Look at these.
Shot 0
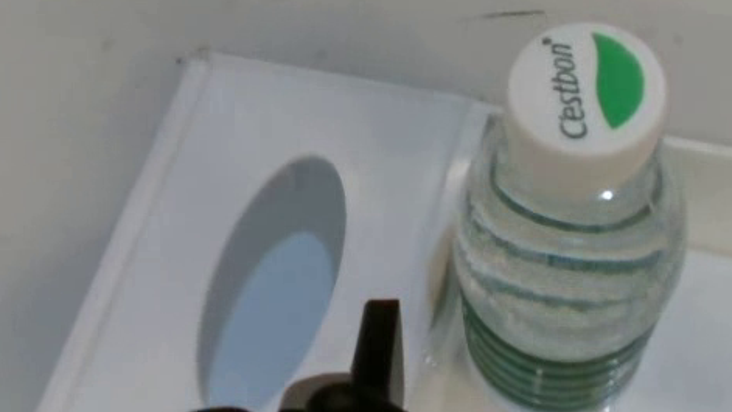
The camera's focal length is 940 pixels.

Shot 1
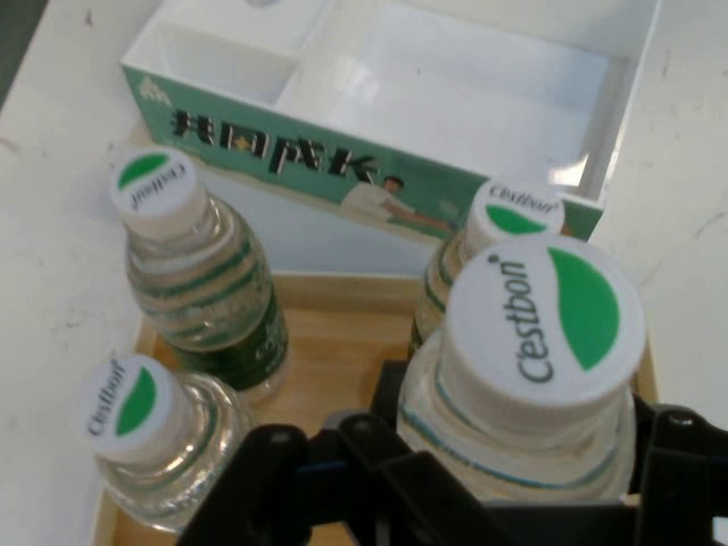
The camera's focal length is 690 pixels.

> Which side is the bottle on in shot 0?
right
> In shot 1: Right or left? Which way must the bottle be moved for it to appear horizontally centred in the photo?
right
